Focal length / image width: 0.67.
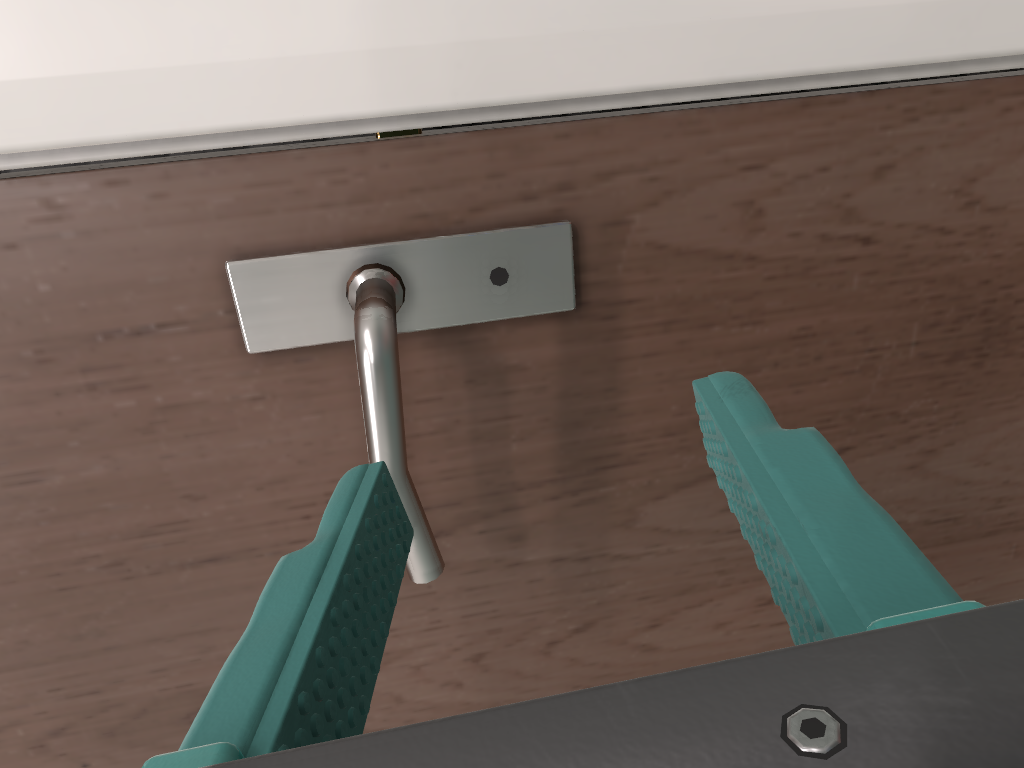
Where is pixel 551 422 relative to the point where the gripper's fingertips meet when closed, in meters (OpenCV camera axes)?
(0.013, 0.003, 0.199)

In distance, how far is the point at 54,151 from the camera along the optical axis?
267mm

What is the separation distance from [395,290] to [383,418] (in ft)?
0.21

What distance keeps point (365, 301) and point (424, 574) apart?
0.12 metres

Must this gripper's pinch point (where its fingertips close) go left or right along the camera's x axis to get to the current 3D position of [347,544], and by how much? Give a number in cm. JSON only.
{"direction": "left", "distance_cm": 3.7}

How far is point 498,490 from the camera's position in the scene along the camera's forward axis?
361 mm

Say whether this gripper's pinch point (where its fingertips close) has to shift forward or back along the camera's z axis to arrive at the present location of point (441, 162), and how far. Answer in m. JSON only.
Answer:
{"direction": "forward", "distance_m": 0.143}

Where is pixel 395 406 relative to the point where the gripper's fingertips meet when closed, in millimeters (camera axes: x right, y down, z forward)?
(-52, -8, 114)

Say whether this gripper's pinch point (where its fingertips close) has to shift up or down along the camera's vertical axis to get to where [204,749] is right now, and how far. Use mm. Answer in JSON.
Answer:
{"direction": "down", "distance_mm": 27}

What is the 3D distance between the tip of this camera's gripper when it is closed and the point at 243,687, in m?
0.08

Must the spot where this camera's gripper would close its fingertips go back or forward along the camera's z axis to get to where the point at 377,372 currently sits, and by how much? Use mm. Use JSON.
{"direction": "forward", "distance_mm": 105}

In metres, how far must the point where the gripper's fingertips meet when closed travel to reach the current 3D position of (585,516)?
0.23

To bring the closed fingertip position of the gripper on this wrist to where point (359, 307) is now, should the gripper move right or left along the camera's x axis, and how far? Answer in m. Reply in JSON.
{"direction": "left", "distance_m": 0.065}

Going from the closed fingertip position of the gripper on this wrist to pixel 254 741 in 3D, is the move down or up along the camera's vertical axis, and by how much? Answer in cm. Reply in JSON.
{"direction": "down", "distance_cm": 2.8}

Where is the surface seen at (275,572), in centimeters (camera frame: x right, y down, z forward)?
(-4.1, 3.3, 12.2)

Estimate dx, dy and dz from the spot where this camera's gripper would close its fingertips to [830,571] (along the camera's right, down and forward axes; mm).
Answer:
(31, 6, -67)

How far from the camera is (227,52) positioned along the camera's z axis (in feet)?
0.83

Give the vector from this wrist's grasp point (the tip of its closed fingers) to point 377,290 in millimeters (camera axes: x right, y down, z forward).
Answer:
(-61, -54, 127)

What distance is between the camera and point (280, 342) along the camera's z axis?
0.31 m
